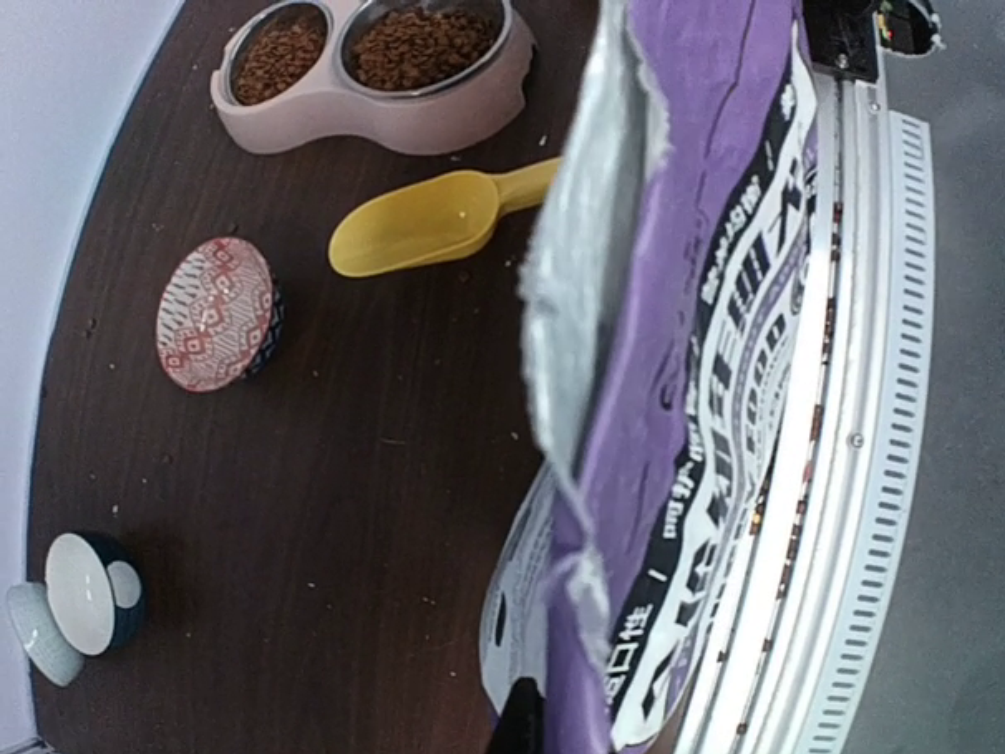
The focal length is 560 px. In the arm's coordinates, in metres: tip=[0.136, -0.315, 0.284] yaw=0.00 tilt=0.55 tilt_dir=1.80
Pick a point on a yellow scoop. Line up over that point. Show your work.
Yellow scoop: pixel (440, 219)
Where the gripper would land: (609, 541)
Offset right in the image ≈ -0.108 m
Offset up in the image ≈ 0.210 m
Image right, in the arm's axes = (cos(yaw), sin(yaw)) = (cos(0.00), sin(0.00)) = (1.000, 0.000)
Image up, in the arm's axes = (-sin(yaw), cos(yaw)) = (0.000, 1.000)
Move = offset right × image right + offset up × image up = -0.108 × (1.000, 0.000) + 0.210 × (0.000, 1.000) = (-0.108, 0.210) m
Goal = tip + move = (0.136, -0.315) + (-0.108, 0.210) = (0.028, -0.105) m
Length of the move = √((-0.108)² + 0.210²) = 0.236 m
Lined up to begin with (within 0.02 m)? 0.236 ≥ 0.02, so no
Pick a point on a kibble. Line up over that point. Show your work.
Kibble: pixel (415, 48)
Where the gripper would land: (609, 541)
Offset right in the image ≈ -0.130 m
Offset up in the image ≈ 0.346 m
Image right, in the arm's axes = (cos(yaw), sin(yaw)) = (cos(0.00), sin(0.00)) = (1.000, 0.000)
Image up, in the arm's axes = (-sin(yaw), cos(yaw)) = (0.000, 1.000)
Move = offset right × image right + offset up × image up = -0.130 × (1.000, 0.000) + 0.346 × (0.000, 1.000) = (-0.130, 0.346) m
Goal = tip + move = (0.136, -0.315) + (-0.130, 0.346) = (0.006, 0.031) m
Length of the move = √((-0.130)² + 0.346²) = 0.370 m
Lined up to begin with (within 0.02 m)? 0.370 ≥ 0.02, so no
